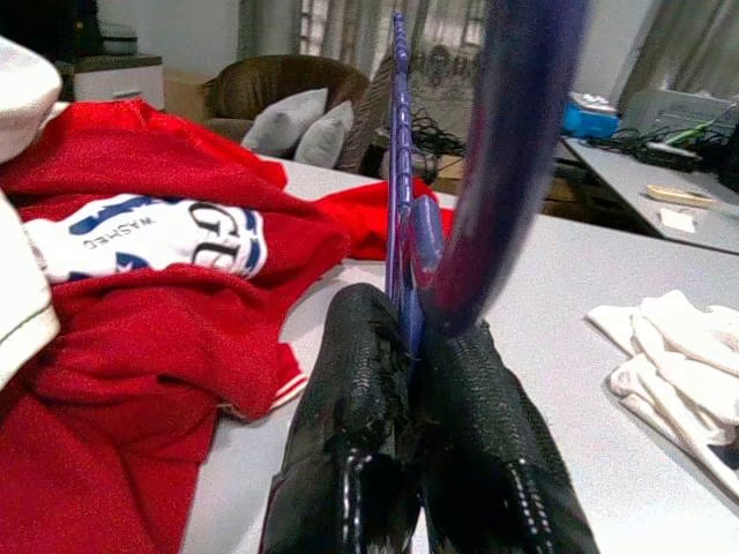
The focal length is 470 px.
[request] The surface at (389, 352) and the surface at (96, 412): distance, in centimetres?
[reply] About 19.3 centimetres, straight-line.
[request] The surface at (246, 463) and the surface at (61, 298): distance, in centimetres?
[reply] About 13.1 centimetres, straight-line.
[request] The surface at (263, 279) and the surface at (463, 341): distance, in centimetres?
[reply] About 32.5 centimetres, straight-line.
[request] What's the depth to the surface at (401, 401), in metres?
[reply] That's 0.068 metres.
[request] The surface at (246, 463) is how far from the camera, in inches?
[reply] Looks like 10.5 inches.
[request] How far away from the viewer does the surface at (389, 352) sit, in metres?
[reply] Roughly 0.073 metres.
